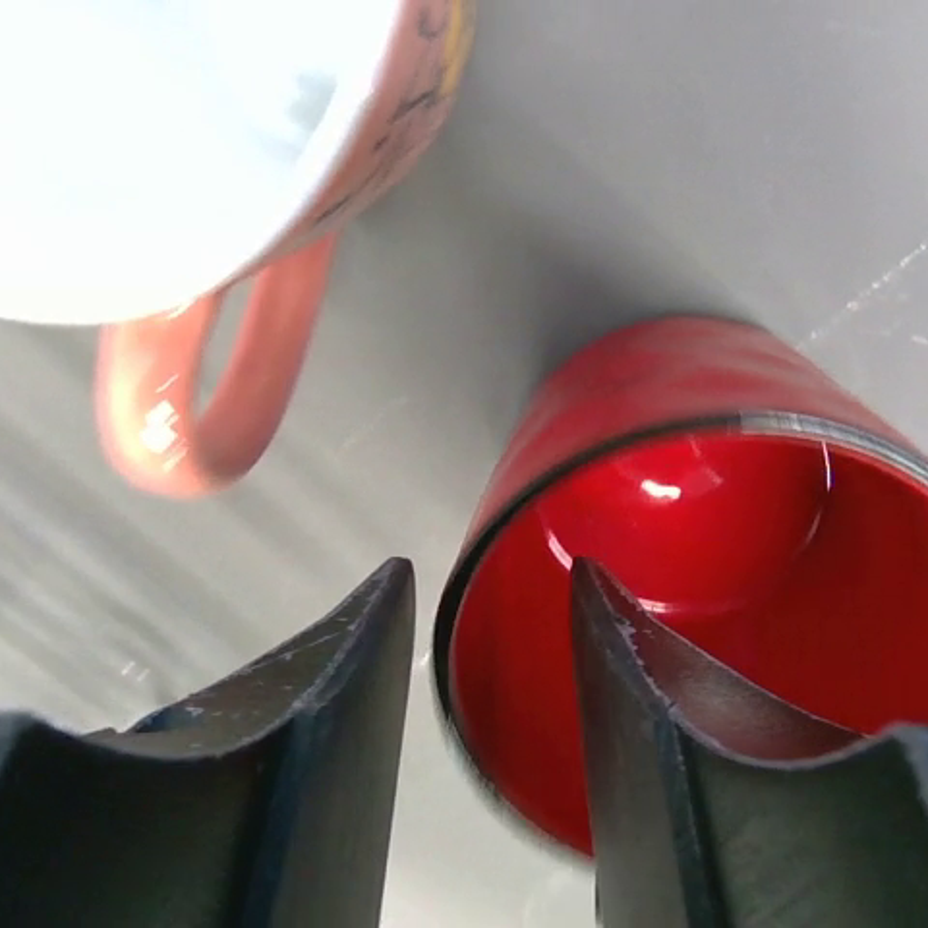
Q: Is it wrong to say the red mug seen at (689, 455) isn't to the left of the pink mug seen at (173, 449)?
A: no
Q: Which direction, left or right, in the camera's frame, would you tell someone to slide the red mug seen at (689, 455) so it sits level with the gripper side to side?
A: left
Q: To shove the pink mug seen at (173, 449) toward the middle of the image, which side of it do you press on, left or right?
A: left
